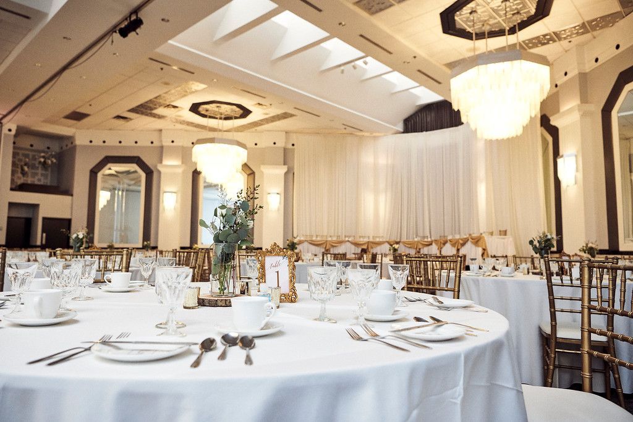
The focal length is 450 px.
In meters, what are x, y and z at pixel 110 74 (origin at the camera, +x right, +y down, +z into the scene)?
(-3.70, -2.45, 8.01)

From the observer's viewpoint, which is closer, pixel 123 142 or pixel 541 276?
pixel 541 276

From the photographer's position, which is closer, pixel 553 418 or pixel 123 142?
pixel 553 418

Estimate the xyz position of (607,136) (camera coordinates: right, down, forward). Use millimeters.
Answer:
(4400, -1122, 6754)

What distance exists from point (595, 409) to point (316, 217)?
11020 mm

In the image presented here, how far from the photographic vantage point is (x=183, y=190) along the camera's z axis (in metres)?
12.2

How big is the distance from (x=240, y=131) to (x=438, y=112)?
17.9 ft

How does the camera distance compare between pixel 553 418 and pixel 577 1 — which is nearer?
pixel 553 418

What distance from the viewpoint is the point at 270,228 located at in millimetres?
12211

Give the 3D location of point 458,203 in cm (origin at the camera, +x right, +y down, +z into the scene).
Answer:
(359, -19, 1126)

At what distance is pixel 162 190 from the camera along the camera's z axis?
12062 millimetres

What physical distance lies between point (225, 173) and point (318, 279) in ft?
29.2

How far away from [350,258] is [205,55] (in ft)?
16.3

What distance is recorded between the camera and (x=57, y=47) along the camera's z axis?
6836mm

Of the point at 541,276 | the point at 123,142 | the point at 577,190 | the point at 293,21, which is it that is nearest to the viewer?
the point at 541,276

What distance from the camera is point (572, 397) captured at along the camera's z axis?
153 centimetres

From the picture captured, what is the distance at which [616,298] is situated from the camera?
3.05 metres

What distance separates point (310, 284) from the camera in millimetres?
1431

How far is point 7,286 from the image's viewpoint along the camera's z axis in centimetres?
365

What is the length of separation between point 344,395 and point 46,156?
47.1 ft

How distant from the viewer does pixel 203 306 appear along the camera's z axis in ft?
5.57

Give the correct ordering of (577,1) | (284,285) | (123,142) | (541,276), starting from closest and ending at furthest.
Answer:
(284,285) < (541,276) < (577,1) < (123,142)

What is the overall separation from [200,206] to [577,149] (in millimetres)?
9097
